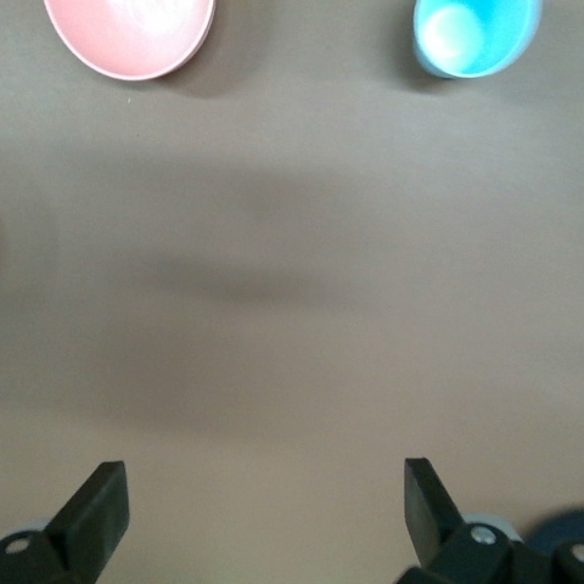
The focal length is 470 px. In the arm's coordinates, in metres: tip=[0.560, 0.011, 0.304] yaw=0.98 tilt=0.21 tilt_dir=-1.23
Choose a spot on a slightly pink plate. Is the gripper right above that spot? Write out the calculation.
Slightly pink plate: at (127, 39)
Going straight down, the gripper lands at: (324, 266)
Offset right in the image ≈ -0.171 m
Offset up in the image ≈ 0.202 m
Image right, in the arm's axes = (cos(yaw), sin(yaw)) = (cos(0.98), sin(0.98)) = (0.557, 0.830)
Image up, in the arm's axes = (-sin(yaw), cos(yaw)) = (-0.830, 0.557)
Move = offset right × image right + offset up × image up = -0.171 × (0.557, 0.830) + 0.202 × (-0.830, 0.557) = (-0.263, -0.029) m
New position = tip + move = (0.560, 0.011) + (-0.263, -0.029) = (0.297, -0.018) m
Distance to move = √((-0.263)² + (-0.029)²) = 0.265 m
Lined up (within 0.02 m)? 0.265 ≥ 0.02, so no
